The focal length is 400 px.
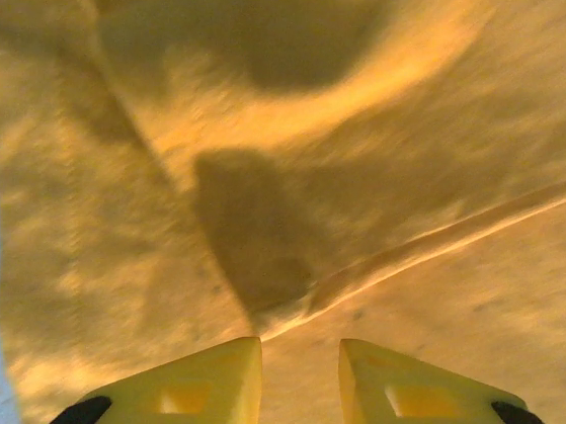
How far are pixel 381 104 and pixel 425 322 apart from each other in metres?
0.069

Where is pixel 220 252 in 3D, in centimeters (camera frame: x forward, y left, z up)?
(11.4, 1.8, -1.2)

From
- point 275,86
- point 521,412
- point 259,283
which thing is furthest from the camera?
point 259,283

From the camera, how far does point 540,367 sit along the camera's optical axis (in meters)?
0.132

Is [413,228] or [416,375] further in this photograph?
[413,228]

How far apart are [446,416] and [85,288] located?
0.332 feet

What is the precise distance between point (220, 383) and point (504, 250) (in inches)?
3.75

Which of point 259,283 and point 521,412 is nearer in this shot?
point 521,412

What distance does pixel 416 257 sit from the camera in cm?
11.5

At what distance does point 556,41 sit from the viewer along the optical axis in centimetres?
10.2

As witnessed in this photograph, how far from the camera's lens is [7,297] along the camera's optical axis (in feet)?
0.384

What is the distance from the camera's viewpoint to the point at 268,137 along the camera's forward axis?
103mm

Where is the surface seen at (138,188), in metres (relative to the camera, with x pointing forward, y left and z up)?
(0.108, 0.039, 0.006)

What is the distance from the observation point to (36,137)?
10.3 centimetres

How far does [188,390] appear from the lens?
72 mm

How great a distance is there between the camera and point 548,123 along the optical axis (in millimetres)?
108

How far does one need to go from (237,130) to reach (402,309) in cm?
7.4

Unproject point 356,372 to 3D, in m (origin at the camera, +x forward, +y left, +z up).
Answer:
(0.072, -0.014, -0.030)

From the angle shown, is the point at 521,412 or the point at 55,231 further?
the point at 55,231

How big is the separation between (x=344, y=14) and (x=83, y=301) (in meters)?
0.108

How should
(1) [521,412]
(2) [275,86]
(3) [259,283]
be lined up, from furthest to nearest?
(3) [259,283] > (2) [275,86] > (1) [521,412]

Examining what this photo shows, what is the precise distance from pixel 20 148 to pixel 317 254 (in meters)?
0.085

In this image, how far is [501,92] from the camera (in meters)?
0.105
